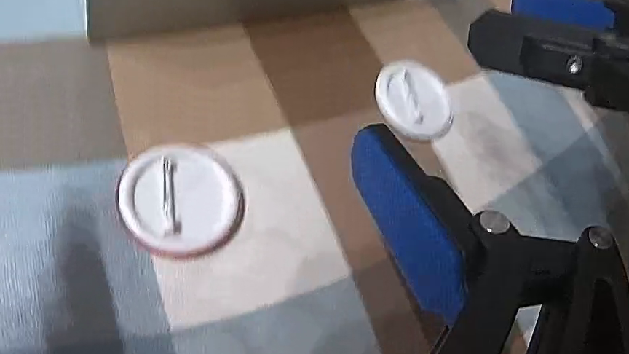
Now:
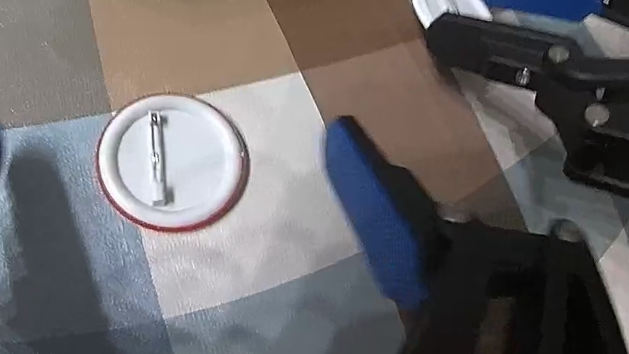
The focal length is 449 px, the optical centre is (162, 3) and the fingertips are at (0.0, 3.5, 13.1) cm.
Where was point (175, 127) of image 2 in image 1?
[183, 171]
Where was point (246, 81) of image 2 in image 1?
[244, 134]
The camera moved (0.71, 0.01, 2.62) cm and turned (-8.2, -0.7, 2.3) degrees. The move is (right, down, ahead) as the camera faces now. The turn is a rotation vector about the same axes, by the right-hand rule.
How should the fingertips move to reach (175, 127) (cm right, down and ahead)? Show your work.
Match in image 1: (183, 171)
Lens distortion: too large to triangulate
Depth ≈ 12.9 cm
Right of the camera = (x − centre x) × depth ÷ focal length = (175 − 162) × 12.9 ÷ 449 = 0.4 cm
Down from the camera = (y − centre y) × depth ÷ focal length = (127 − 3) × 12.9 ÷ 449 = 3.6 cm
Offset = (right, down, depth) − fingertips = (0.4, 3.6, 12.9) − (0.0, 3.5, 13.1) = (0.4, 0.1, -0.2) cm
Between the fingers? yes
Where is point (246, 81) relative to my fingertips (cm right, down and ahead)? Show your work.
Match in image 1: (244, 134)
Lens distortion: too large to triangulate
Depth ≈ 14.3 cm
Right of the camera = (x − centre x) × depth ÷ focal length = (246 − 162) × 14.3 ÷ 449 = 2.7 cm
Down from the camera = (y − centre y) × depth ÷ focal length = (81 − 3) × 14.3 ÷ 449 = 2.5 cm
Offset = (right, down, depth) − fingertips = (2.7, 2.5, 14.3) − (0.0, 3.5, 13.1) = (2.7, -1.0, 1.2) cm
Between the fingers? maybe
